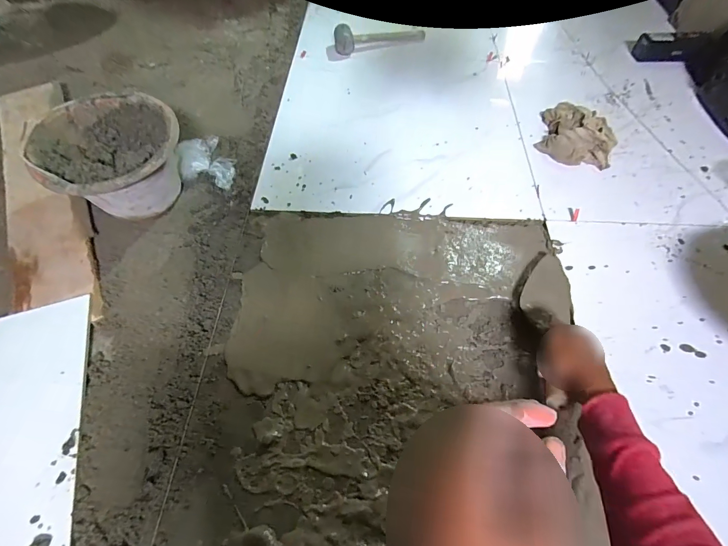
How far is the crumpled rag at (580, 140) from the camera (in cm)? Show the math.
Endpoints: (540, 117), (617, 140)
Actual size ≈ 18.8 cm
Size in the image = √((617 − 540)² + (140 − 117)²) = 80 px
Focal length ≈ 370 px
Depth = focal length × actual size ÷ size in the image = 370 × 18.8 ÷ 80 = 87.0 cm
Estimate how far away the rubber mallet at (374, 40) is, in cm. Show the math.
Endpoints: (334, 39), (425, 39)
Actual size ≈ 27.1 cm
Size in the image = 425 − 334 = 91 px
Depth = focal length × actual size ÷ size in the image = 370 × 27.1 ÷ 91 = 110.2 cm
